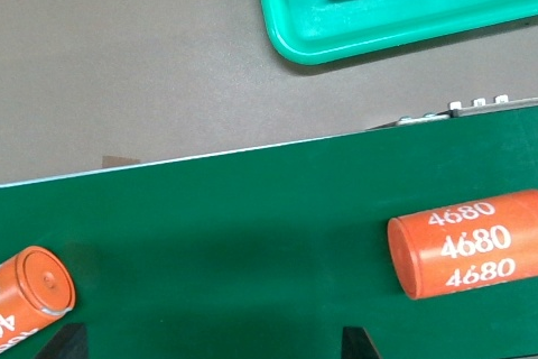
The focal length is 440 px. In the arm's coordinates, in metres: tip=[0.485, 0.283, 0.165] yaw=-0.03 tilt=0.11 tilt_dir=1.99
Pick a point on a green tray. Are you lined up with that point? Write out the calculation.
Green tray: at (223, 268)
Spot straight below the gripper: (235, 275)
Offset right in the picture ~ -0.007 m
Offset up in the picture ~ 0.005 m
Picture right, in the arm's axes = (cos(yaw), sin(yaw)) = (cos(-0.03), sin(-0.03)) = (1.000, -0.030)
Picture up, in the arm's axes = (-sin(yaw), cos(yaw)) = (0.030, 1.000)
Move = offset right * picture right + offset up * picture up = -0.007 * (1.000, -0.030) + 0.005 * (0.030, 1.000) = (-0.007, 0.005) m
New position = tip + move = (0.485, 0.283) + (-0.007, 0.005) = (0.478, 0.288) m
Distance to move = sqrt((-0.007)**2 + 0.005**2) = 0.009 m
Lined up (within 0.02 m)? 0.009 < 0.02, so yes
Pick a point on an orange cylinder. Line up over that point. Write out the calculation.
Orange cylinder: at (26, 293)
Spot straight below the gripper: (235, 275)
Offset right in the picture ~ -0.112 m
Offset up in the picture ~ -0.002 m
Picture right, in the arm's axes = (cos(yaw), sin(yaw)) = (cos(-0.03), sin(-0.03)) = (1.000, -0.030)
Picture up, in the arm's axes = (-sin(yaw), cos(yaw)) = (0.030, 1.000)
Move = offset right * picture right + offset up * picture up = -0.112 * (1.000, -0.030) + (-0.002) * (0.030, 1.000) = (-0.112, 0.001) m
New position = tip + move = (0.485, 0.283) + (-0.112, 0.001) = (0.373, 0.284) m
Distance to move = sqrt((-0.112)**2 + 0.001**2) = 0.112 m
Lined up to begin with (within 0.02 m)? 0.112 >= 0.02, so no
